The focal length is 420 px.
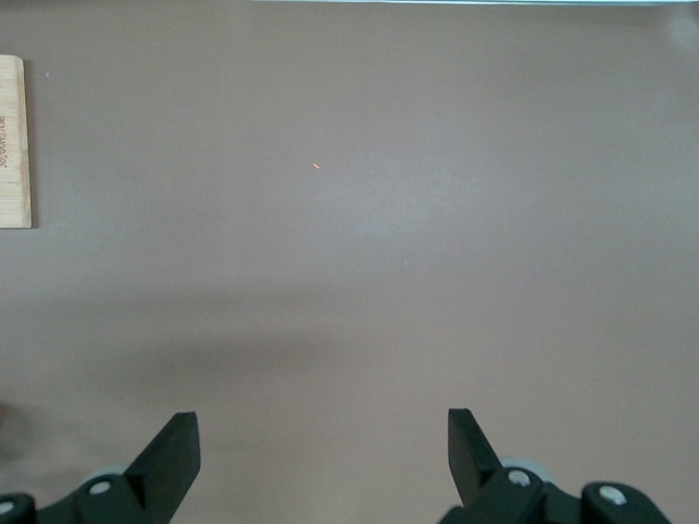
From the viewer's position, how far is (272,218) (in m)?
0.621

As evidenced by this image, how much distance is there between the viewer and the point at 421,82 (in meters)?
0.616

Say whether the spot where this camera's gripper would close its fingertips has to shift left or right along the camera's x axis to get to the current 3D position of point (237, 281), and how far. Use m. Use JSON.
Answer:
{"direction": "left", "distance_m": 0.159}

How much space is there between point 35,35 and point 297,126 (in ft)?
1.265

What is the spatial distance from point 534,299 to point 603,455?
28.0 cm

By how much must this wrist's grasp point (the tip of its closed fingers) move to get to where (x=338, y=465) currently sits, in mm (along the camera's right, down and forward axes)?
(-11, 252, 487)

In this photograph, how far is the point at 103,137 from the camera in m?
0.603

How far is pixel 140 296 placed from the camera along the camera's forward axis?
2.036ft

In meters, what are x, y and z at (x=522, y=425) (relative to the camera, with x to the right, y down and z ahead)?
(0.267, 0.253, 0.658)

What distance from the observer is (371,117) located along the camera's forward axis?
617 millimetres

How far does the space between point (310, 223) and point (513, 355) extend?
371 mm

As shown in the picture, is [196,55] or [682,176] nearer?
[196,55]

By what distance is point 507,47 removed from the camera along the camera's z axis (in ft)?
2.026

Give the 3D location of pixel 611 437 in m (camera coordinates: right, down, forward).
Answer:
(0.411, 0.276, 0.665)

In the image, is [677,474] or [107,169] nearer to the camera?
[107,169]

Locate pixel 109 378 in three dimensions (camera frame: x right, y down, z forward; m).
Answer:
(-0.363, 0.171, 0.627)

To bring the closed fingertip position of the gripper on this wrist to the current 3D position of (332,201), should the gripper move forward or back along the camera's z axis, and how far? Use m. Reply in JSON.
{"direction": "forward", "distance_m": 0.459}

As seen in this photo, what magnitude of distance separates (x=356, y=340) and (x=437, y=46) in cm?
44.9

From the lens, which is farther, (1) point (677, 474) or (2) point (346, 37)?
(1) point (677, 474)

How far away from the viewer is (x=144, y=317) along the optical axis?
0.623 m

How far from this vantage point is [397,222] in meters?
0.629

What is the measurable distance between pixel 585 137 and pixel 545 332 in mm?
302

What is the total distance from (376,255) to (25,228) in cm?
51.1

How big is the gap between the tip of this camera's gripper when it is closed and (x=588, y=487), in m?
0.092

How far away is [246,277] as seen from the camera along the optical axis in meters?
0.625
